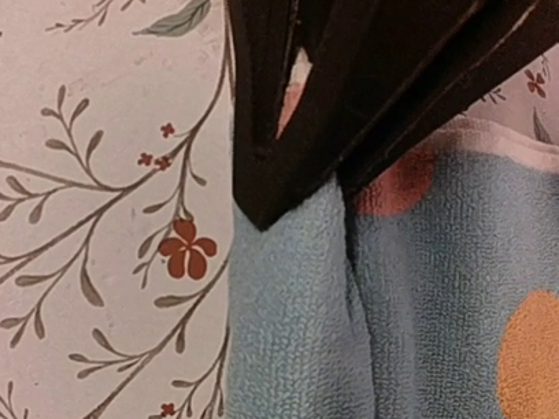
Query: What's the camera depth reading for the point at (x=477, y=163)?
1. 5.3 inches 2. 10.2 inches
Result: 1
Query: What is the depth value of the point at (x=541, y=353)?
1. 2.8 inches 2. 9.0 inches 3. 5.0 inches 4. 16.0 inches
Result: 3
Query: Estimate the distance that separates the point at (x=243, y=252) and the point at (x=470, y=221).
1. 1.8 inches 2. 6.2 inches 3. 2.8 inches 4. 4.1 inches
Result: 3
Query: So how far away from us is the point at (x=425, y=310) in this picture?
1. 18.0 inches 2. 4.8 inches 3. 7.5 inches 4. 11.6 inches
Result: 2
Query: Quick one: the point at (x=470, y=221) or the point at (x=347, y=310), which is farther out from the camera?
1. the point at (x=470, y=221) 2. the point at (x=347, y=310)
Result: 1
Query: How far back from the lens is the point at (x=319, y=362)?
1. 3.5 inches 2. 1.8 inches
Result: 1
